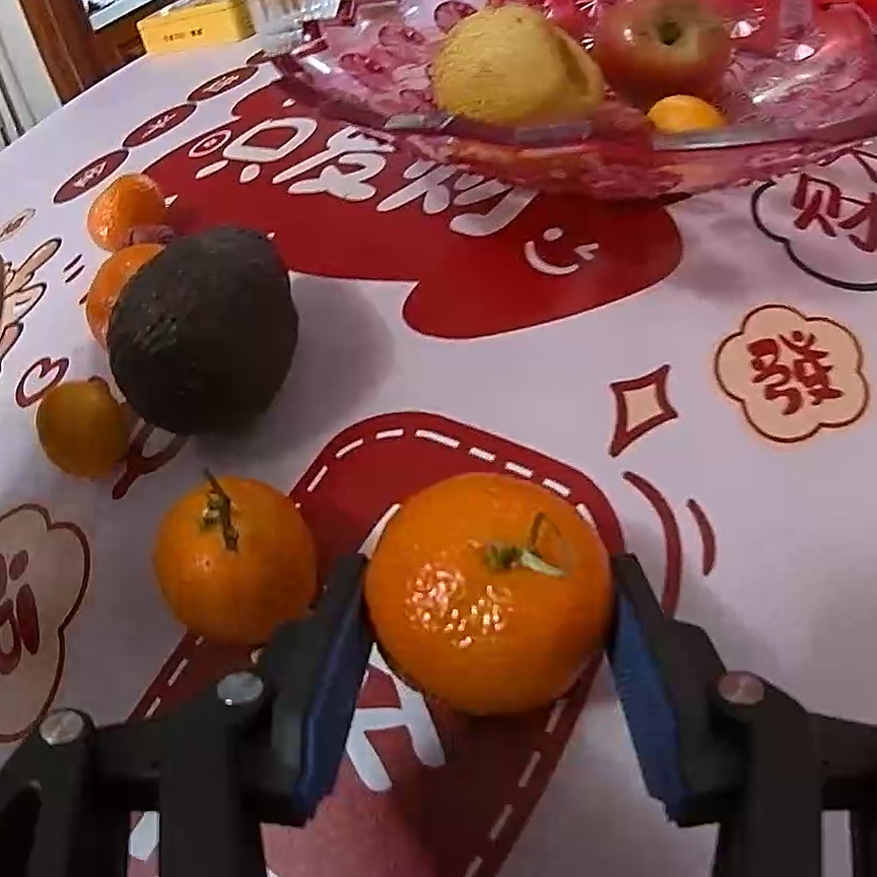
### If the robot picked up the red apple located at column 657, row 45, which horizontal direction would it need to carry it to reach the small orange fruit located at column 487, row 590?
Left

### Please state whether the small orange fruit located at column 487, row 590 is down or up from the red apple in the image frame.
Down

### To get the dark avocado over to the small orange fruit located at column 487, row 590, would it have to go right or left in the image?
Right

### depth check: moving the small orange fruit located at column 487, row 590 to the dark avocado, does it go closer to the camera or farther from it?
Farther

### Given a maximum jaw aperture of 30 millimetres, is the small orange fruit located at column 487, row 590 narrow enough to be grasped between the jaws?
Nope

